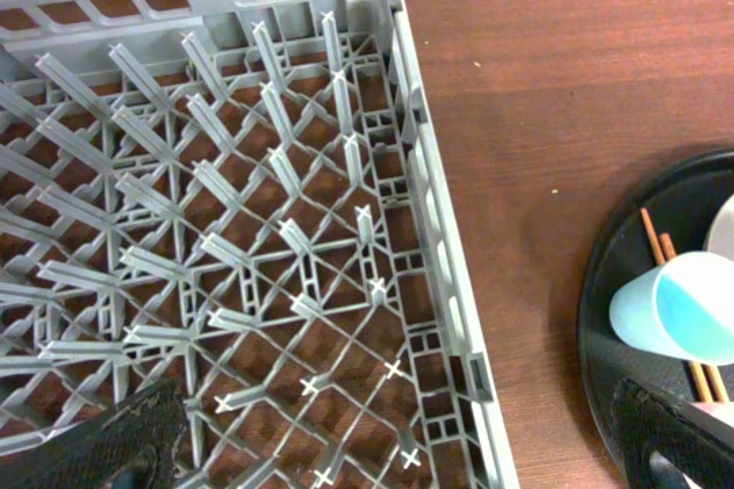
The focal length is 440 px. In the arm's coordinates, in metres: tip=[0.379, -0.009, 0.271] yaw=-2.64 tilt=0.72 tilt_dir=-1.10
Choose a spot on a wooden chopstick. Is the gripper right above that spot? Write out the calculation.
Wooden chopstick: at (697, 375)
Where the gripper would land: (392, 376)
Error right in the picture ≈ 0.256 m
Error up in the picture ≈ 0.000 m
Picture right, in the arm's axes = (cos(yaw), sin(yaw)) = (cos(-2.64), sin(-2.64)) = (-0.877, -0.481)
Picture up, in the arm's axes = (-sin(yaw), cos(yaw)) = (0.481, -0.877)
Move = error right × picture right + error up × picture up = 0.256 × (-0.877, -0.481) + 0.000 × (0.481, -0.877) = (-0.225, -0.123) m
New position = tip + move = (0.379, -0.009) + (-0.225, -0.123) = (0.154, -0.132) m
Distance to move = √((-0.225)² + (-0.123)²) = 0.256 m
Lined up (within 0.02 m)? 0.256 ≥ 0.02, so no
